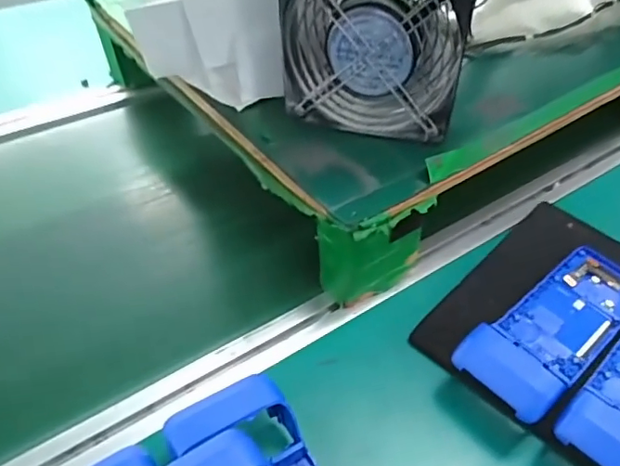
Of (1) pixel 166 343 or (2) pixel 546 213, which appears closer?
(2) pixel 546 213

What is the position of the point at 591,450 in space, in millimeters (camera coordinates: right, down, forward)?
(196, 152, 338)

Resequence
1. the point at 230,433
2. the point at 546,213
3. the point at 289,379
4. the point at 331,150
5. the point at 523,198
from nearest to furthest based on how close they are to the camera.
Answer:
the point at 230,433
the point at 289,379
the point at 331,150
the point at 546,213
the point at 523,198

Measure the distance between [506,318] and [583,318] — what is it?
7.7 centimetres

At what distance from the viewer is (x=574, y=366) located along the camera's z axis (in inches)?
16.53

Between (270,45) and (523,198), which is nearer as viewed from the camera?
(270,45)

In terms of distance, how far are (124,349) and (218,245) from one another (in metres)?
0.17

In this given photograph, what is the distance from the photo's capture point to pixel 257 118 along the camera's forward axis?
53.5 cm

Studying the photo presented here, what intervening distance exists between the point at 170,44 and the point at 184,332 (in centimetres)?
34.5

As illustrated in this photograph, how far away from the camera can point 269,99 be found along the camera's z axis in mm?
552

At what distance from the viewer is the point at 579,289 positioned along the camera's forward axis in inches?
19.04

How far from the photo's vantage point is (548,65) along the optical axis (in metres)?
0.63

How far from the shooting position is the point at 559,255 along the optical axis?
51.9 centimetres

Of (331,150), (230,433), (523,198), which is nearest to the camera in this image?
(230,433)

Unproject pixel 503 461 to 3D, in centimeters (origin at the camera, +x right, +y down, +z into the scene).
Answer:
(15.1, 18.0, 38.8)

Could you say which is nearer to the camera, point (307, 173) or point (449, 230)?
point (307, 173)

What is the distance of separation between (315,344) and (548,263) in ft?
0.81

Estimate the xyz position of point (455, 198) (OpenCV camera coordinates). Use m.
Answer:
(0.172, -0.040, 0.627)

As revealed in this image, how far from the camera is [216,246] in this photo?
739 mm

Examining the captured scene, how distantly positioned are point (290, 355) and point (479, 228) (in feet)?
0.88

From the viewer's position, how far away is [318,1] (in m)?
0.44

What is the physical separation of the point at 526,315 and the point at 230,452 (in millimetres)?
283

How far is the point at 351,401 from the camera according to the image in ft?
1.43
